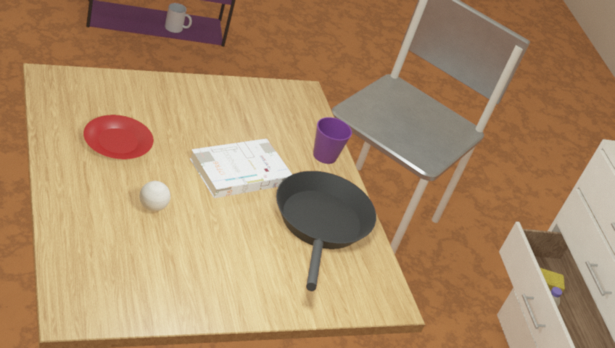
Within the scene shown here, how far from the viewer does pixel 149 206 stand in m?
1.928

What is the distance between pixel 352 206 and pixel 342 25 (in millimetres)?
2482

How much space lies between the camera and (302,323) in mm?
1834

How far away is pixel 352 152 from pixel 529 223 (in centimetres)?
77.4

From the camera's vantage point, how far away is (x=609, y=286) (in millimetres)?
2569

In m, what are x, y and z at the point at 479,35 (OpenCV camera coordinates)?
(0.590, -0.474, 3.072)

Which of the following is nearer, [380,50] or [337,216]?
[337,216]

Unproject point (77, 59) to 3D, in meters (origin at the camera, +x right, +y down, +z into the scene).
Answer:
(-0.946, -0.471, 3.693)

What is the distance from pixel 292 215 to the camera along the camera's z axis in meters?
2.067

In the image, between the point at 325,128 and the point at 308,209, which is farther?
the point at 325,128

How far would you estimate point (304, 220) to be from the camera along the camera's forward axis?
2064 mm

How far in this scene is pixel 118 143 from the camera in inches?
82.64

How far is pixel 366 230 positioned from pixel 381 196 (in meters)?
1.487

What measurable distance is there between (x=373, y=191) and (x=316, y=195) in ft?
4.668

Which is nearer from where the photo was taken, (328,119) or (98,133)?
(98,133)

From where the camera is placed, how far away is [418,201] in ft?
9.918

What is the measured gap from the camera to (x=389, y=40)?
448.8cm
